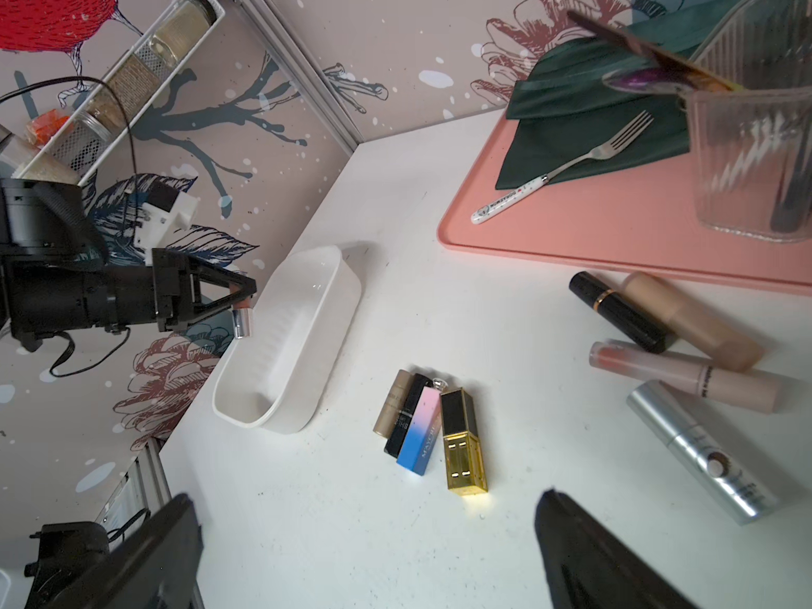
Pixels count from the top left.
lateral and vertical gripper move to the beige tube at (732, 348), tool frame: Right by 22.0 centimetres and down by 2.7 centimetres.
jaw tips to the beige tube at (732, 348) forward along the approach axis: 12.0 centimetres.
